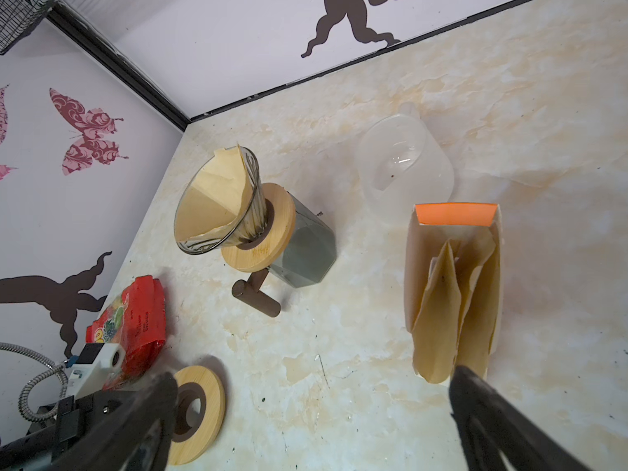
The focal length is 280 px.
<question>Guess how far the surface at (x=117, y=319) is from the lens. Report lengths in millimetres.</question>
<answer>Depth: 494 mm.</answer>
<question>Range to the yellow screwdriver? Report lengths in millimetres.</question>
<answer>There isn't a yellow screwdriver in this view.</answer>
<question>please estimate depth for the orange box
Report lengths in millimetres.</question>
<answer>The camera is 194 mm from the orange box.</answer>
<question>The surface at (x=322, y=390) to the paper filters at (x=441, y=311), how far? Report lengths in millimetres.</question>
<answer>approx 174 mm</answer>
